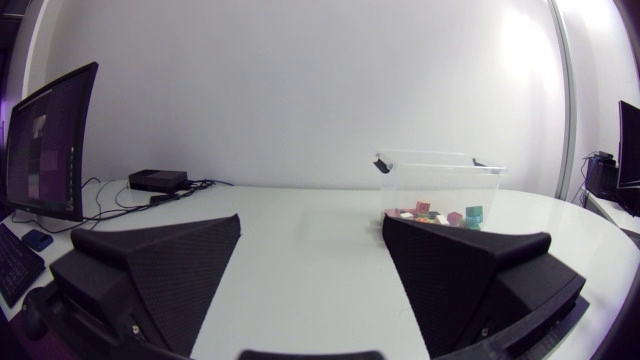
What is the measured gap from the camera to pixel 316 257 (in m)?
0.395

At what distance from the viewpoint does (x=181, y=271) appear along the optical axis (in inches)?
2.24

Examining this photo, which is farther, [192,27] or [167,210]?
[192,27]

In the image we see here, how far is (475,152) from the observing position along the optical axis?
0.756 metres

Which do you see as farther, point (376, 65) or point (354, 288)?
point (376, 65)

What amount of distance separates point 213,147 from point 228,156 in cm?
7.1

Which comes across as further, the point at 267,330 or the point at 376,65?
the point at 376,65

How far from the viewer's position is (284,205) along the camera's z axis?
651 millimetres

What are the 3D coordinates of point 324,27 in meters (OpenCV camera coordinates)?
(0.049, -0.479, 0.698)

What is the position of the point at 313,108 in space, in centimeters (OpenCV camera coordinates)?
(1.0, -18.8, 76.4)

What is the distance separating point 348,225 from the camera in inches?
20.68

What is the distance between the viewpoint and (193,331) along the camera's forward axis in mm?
56

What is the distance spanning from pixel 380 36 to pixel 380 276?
2.455 feet

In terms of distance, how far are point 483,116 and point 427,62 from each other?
33.4 centimetres

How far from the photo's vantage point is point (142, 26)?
27.86 inches

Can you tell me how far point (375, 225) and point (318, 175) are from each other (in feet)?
1.091

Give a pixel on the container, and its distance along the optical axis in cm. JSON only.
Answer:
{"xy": [440, 173], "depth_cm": 35.4}

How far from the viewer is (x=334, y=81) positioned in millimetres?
740
